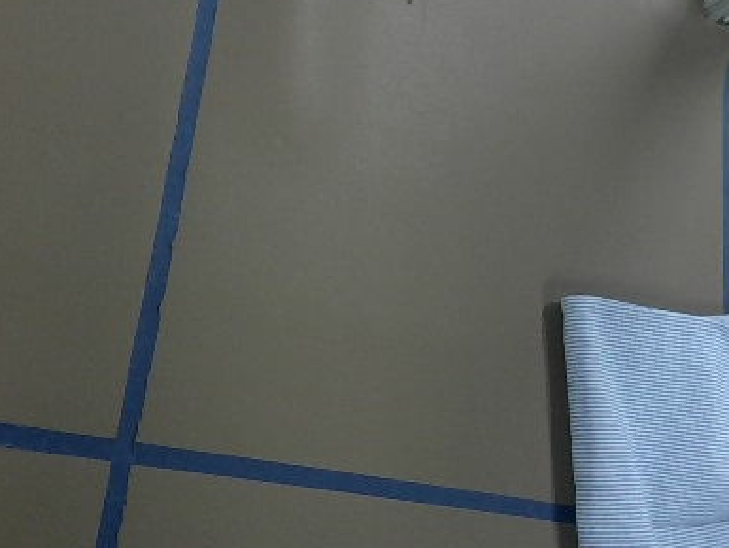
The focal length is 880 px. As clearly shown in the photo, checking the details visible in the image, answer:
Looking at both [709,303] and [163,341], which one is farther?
[709,303]

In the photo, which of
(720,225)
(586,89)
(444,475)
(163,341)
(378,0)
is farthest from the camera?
(720,225)

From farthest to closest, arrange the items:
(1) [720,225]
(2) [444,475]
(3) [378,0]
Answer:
1. (1) [720,225]
2. (3) [378,0]
3. (2) [444,475]

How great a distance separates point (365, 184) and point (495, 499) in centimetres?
19.0

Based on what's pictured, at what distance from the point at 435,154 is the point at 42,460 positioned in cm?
27.2

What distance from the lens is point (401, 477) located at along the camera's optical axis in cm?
46.5

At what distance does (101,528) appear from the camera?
15.27 inches

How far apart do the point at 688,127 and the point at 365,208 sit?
0.280 metres

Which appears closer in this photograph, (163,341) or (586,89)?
(163,341)

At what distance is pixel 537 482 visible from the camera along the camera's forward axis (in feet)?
1.663

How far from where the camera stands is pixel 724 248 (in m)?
0.623

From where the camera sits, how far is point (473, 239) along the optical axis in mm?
517

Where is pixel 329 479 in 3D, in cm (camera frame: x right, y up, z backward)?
(-1.8, -10.4, -44.5)

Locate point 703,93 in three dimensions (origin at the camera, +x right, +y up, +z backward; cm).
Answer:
(24.8, 13.2, -64.5)

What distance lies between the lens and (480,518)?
48.4 cm

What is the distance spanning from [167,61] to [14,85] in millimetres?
77

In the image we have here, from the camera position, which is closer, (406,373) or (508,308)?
(406,373)

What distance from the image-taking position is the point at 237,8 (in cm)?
47.1

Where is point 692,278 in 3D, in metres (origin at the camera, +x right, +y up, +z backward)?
(0.223, -0.003, -0.601)

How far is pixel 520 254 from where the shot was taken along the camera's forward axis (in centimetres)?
53.3

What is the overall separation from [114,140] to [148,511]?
0.576ft

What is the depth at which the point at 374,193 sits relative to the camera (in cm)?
49.1

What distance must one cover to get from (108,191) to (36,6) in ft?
0.314
